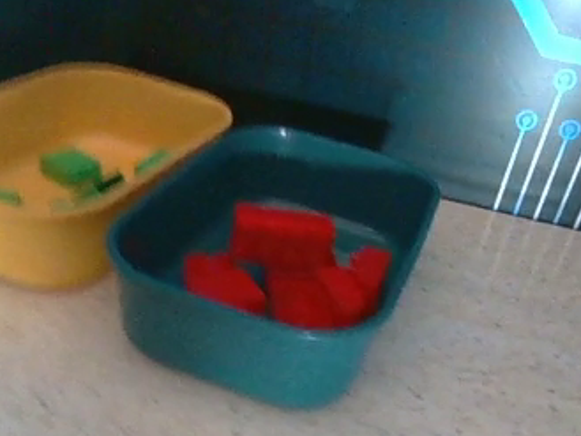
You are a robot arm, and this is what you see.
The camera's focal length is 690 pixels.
how much further is point (502, 36) than point (159, 426) from the cam
(in millimeters)
232mm
Point (9, 253) or point (456, 73), which one's closer?
point (9, 253)
how far away is point (177, 338) from the camera in this shot
(in millimeters)
361mm
What is the direct line distance between point (177, 338) and point (9, 253)? (in millimeters)
129mm
Is point (304, 55) nearer to the camera than point (27, 375), or the other way round?
point (27, 375)
